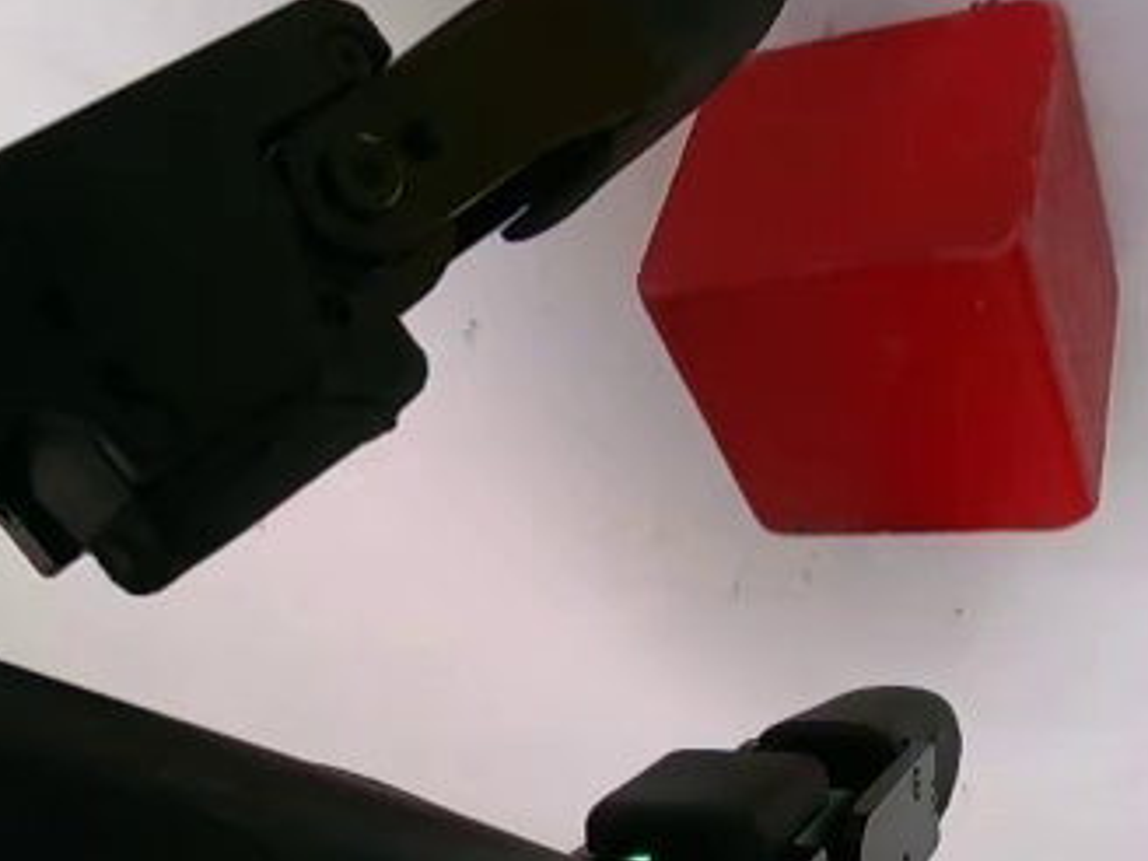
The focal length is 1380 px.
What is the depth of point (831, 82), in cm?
18.0
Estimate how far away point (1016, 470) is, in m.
0.18
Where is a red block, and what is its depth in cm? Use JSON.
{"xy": [894, 271], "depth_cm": 15.6}
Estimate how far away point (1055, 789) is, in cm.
34.4
